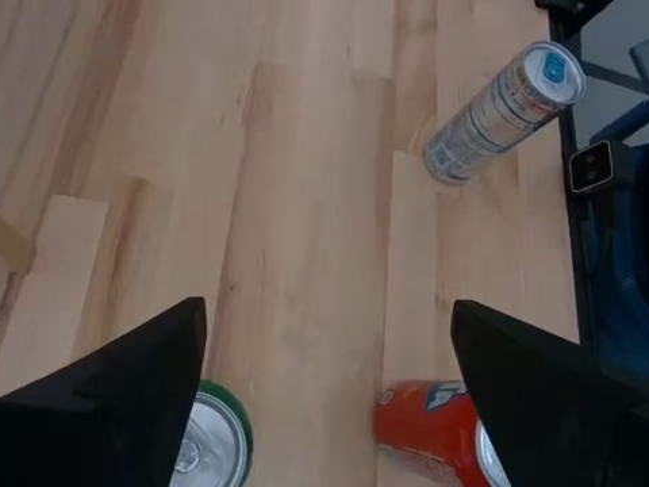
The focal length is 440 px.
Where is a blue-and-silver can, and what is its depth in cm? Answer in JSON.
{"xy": [538, 85], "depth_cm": 29.6}
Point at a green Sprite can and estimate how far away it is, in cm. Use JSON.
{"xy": [214, 457], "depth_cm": 19.3}
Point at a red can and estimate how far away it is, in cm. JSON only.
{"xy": [430, 432], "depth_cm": 25.9}
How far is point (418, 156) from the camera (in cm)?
41.9
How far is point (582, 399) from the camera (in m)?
0.067
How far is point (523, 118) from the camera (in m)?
0.313
